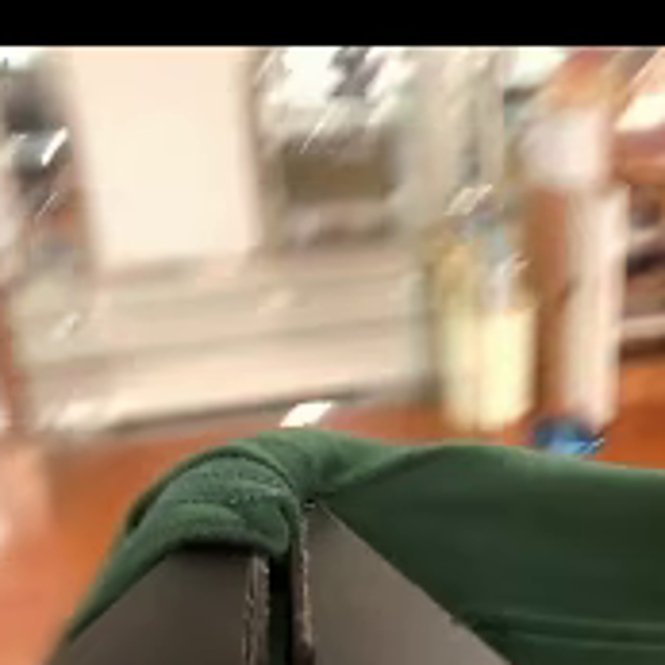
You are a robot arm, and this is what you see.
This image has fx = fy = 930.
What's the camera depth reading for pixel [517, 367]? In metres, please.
1.57 metres
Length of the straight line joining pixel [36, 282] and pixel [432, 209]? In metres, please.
0.66 metres
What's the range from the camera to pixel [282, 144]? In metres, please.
1.52 metres
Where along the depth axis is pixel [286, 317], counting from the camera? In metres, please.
1.62 metres
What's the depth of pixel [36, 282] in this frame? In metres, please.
1.51 metres
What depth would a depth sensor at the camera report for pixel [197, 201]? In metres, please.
1.51 metres
